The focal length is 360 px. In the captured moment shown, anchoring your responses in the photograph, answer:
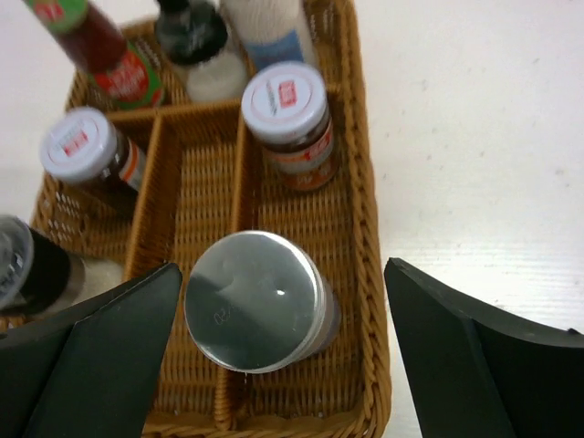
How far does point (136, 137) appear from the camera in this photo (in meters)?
0.361

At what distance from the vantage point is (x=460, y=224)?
0.978 ft

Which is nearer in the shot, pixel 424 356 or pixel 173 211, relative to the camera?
pixel 424 356

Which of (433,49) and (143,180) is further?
(433,49)

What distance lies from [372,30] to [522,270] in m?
0.291

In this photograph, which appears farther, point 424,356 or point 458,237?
point 458,237

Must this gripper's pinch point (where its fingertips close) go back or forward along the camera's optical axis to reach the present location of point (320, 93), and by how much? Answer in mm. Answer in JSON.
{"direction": "forward", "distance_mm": 98}

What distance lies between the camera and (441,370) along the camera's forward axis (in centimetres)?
9.3

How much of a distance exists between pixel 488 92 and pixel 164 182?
1.039 feet

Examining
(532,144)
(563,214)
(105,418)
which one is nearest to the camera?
(105,418)

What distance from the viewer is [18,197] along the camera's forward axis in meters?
0.408

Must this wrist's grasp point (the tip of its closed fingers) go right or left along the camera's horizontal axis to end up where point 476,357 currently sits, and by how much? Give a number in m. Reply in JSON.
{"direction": "right", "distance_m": 0.043}

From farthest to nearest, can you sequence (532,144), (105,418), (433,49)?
(433,49) > (532,144) > (105,418)

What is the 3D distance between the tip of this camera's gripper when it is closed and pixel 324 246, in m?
0.159

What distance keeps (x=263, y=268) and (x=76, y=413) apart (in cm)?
7.8

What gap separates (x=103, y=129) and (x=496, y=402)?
0.302 m

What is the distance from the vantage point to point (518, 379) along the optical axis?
6.0 cm

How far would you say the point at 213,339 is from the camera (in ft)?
0.456

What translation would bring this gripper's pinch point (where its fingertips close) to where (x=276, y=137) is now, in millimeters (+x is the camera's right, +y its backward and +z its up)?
(-6, -99, 78)

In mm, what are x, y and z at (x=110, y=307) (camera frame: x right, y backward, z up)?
(-48, -95, -23)

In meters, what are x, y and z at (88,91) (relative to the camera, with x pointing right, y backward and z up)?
(-0.214, -0.371, 0.136)

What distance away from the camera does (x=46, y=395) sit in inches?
2.73

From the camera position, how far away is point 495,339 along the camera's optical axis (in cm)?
6.8

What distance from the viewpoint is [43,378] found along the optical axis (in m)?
0.068

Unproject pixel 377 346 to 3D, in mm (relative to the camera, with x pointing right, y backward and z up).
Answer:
(52, -223, -77)

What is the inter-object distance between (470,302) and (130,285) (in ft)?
0.329

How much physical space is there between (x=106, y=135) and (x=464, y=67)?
336 mm
